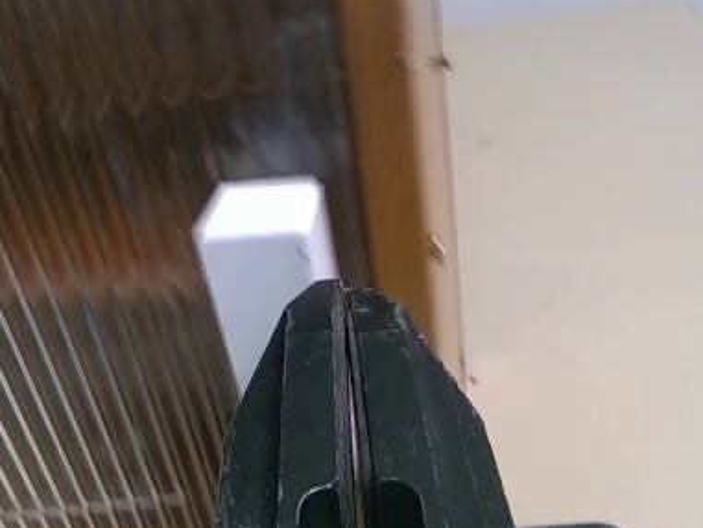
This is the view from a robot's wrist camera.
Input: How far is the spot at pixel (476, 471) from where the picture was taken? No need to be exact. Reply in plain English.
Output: The spot at pixel (476, 471) is at a depth of 0.07 m.
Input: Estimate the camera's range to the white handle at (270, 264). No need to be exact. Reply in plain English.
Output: The white handle at (270, 264) lies at roughly 0.11 m from the camera.
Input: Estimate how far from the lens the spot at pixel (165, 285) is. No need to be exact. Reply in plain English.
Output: The distance between the lens and the spot at pixel (165, 285) is 0.13 m.
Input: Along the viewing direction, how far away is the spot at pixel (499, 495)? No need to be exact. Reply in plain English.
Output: Along the camera's viewing axis, the spot at pixel (499, 495) is 0.07 m out.
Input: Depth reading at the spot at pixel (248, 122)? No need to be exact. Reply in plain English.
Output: The spot at pixel (248, 122) lies at roughly 0.12 m from the camera.
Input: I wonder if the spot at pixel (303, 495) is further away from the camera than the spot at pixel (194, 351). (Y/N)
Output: N
